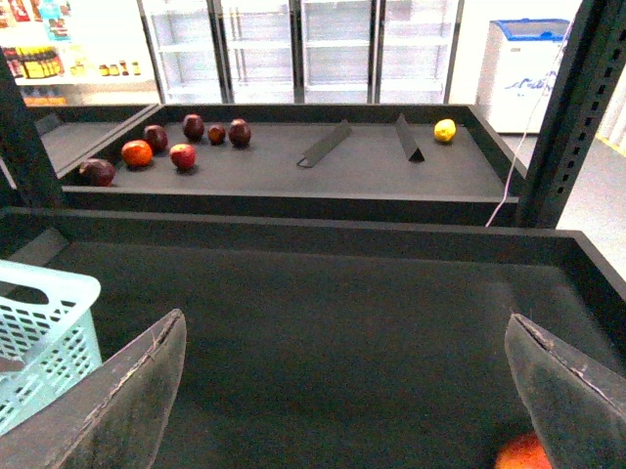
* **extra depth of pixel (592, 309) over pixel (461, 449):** 182 mm.
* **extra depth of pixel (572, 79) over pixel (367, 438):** 138 mm.
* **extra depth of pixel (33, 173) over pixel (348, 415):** 329 mm.
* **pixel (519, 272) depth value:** 737 mm.
